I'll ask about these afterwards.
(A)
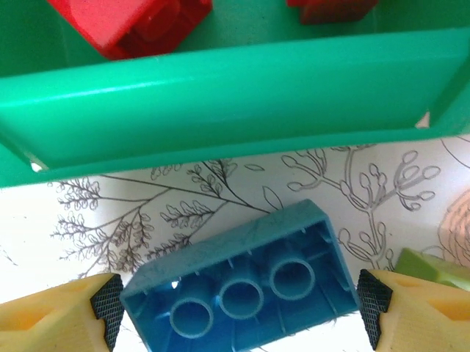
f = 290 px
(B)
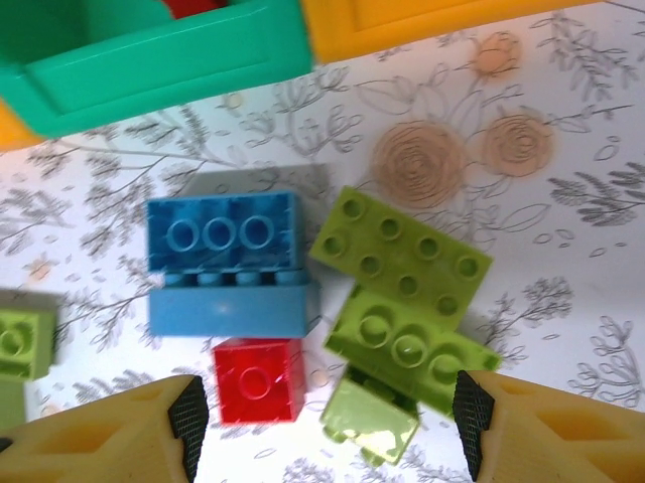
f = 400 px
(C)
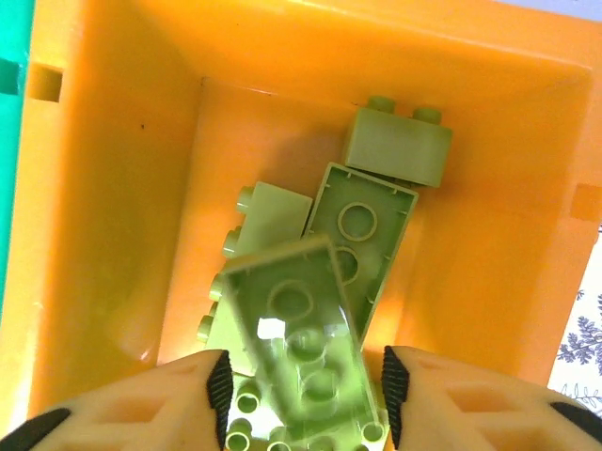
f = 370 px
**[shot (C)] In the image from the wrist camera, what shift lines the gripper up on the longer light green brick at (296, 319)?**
Left 0.3 cm and up 0.1 cm

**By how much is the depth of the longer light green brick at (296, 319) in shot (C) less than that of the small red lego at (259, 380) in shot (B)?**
4.8 cm

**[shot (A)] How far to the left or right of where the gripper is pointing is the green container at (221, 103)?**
Left 0.4 cm

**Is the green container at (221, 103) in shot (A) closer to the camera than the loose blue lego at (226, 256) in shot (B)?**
Yes

